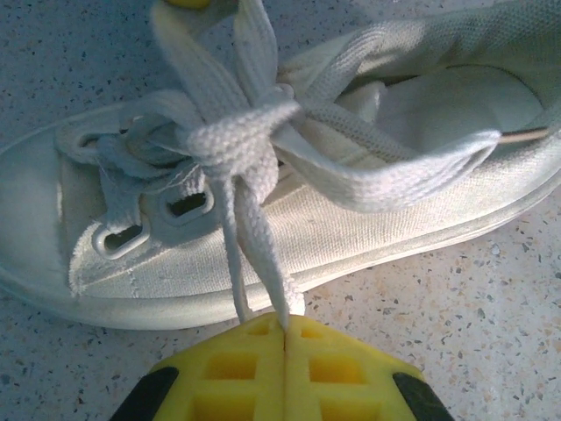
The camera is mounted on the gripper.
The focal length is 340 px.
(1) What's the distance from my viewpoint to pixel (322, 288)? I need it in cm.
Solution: 16.0 centimeters
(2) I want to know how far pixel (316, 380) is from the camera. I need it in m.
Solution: 0.071 meters
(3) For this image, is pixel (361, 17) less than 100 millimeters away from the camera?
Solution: no
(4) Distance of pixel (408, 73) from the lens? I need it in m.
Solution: 0.124 meters
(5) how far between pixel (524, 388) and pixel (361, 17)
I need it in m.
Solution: 0.201 meters
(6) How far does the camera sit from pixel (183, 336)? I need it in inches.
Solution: 6.3 inches
